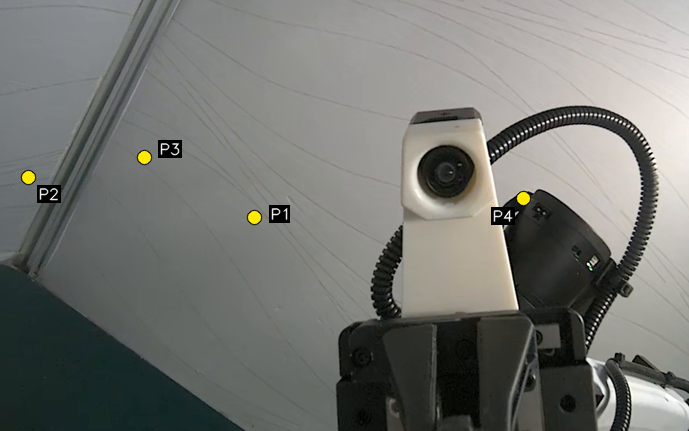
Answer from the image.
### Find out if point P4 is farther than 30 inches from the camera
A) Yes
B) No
B

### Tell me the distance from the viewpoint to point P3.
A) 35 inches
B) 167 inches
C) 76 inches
A

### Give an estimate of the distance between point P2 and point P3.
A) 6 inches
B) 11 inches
A

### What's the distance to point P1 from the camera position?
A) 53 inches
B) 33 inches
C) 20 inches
B

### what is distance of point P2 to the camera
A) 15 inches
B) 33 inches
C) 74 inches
B

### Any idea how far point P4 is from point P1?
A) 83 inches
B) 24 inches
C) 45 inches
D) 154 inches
B

